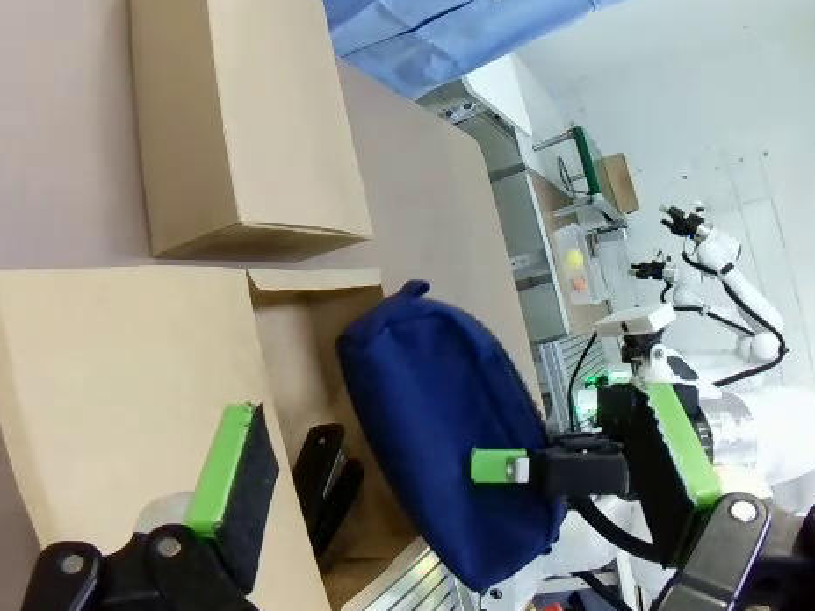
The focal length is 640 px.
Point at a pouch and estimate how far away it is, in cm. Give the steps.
Position in the image: (438, 422)
Edge pixels: (384, 473), (527, 391)
Span in pixels = sqrt((527 - 384)**2 + (473 - 391)**2) = 165 px
True span ~ 11.4 cm
Depth = focal length * true span / span in pixels = 640 * 11.4 / 165 = 44.2 cm
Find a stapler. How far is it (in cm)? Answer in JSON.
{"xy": [324, 480], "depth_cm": 49.6}
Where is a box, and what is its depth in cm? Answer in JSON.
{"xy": [104, 362], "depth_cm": 25.8}
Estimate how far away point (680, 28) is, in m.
3.19
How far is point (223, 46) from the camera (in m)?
0.42
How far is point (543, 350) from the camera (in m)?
2.09
